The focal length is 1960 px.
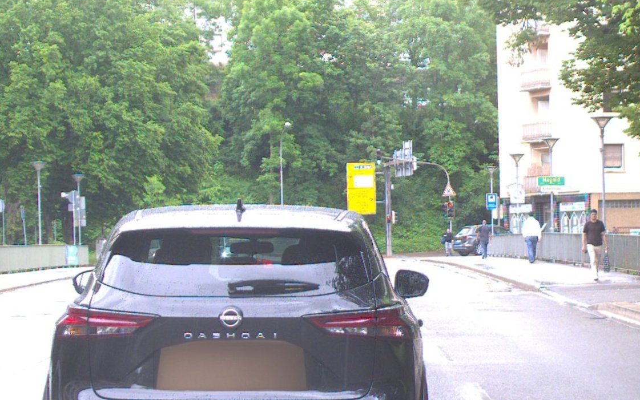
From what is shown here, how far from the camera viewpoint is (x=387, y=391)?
8497 mm

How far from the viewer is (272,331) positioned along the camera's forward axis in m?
8.45

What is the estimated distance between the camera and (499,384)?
18.2 m

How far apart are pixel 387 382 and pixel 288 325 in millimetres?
509

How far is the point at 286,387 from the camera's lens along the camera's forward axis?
335 inches

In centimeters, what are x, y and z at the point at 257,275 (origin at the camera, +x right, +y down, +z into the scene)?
(-27, 33, 848)

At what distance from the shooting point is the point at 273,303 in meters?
8.54

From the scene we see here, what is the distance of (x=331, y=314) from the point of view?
8.39 metres

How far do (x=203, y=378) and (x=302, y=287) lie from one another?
0.59 meters

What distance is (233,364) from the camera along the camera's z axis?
8468 mm

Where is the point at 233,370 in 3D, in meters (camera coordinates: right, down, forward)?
(-0.38, 0.74, 8.47)

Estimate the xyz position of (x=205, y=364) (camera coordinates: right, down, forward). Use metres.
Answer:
(-0.50, 0.71, 8.47)

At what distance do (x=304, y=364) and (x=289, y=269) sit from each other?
418mm

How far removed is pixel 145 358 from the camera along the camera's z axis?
8442mm

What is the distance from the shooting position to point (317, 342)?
27.7 ft

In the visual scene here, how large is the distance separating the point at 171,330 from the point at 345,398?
2.70 feet

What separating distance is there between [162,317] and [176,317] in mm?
63

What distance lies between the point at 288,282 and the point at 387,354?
1.74 ft
